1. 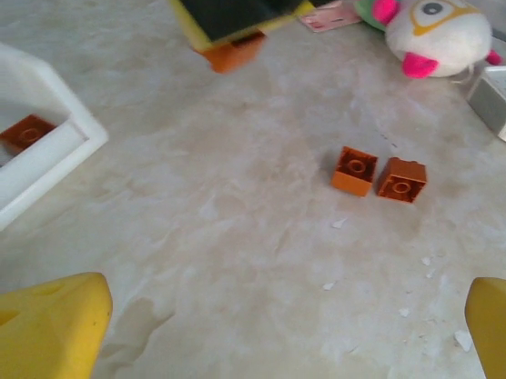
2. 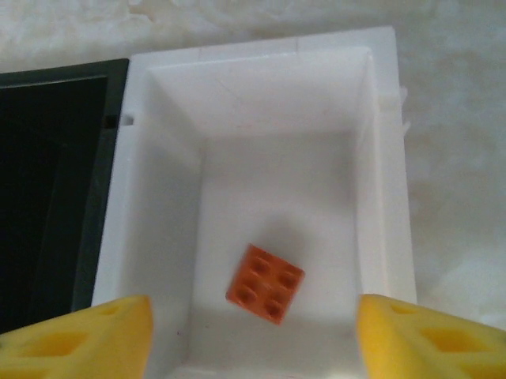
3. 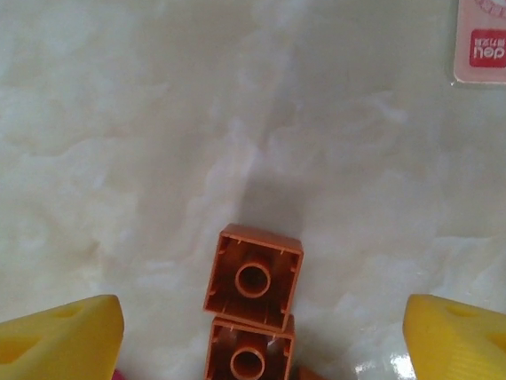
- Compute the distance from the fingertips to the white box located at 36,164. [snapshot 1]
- 22.0 centimetres
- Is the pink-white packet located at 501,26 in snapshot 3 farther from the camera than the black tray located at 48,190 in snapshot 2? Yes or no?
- no
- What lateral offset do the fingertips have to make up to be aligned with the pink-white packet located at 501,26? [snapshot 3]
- 9.6 centimetres right
